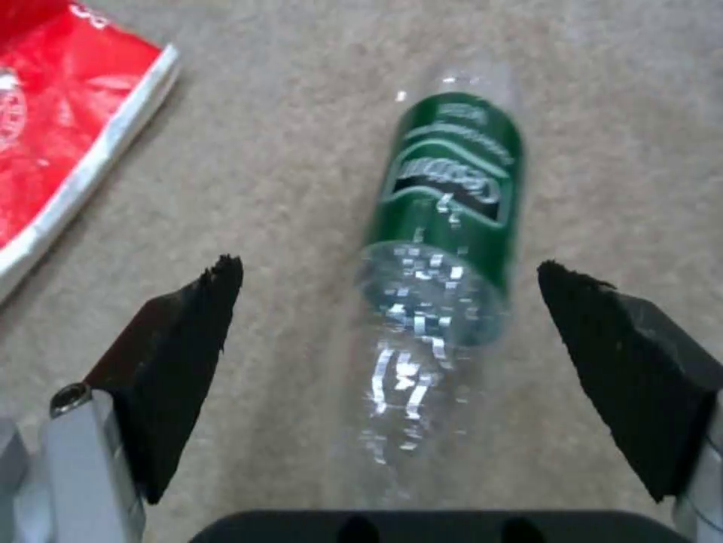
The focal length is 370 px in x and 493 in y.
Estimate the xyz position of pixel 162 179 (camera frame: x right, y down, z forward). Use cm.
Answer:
(-10.7, -3.7, 19.5)

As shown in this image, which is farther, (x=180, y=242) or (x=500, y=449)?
(x=180, y=242)

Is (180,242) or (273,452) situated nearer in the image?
(273,452)

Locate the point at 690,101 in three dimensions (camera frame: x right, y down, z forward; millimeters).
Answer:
(209, -82, 232)

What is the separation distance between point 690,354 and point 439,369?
0.205 feet

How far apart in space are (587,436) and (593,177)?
112mm

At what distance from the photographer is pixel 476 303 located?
0.398ft

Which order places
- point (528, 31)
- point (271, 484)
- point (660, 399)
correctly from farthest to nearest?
point (528, 31), point (271, 484), point (660, 399)

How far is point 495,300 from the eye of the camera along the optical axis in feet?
0.401

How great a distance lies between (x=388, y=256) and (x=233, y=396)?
0.269 feet

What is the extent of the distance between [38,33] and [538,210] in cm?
27.2

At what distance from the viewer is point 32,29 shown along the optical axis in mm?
189

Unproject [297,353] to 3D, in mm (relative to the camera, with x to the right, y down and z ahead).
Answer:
(-28, 27, 163)

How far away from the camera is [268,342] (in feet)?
0.538

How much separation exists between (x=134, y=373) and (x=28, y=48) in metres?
0.197

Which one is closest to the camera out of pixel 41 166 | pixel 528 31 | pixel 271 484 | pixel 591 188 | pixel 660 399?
pixel 660 399

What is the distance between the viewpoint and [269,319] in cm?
16.8

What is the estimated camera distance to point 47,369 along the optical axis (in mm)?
156

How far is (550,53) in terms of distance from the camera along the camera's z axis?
0.245m

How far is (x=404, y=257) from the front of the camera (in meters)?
0.122

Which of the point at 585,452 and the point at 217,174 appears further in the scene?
the point at 217,174

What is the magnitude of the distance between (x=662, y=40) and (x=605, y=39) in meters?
0.040

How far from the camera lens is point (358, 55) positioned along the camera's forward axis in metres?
0.238
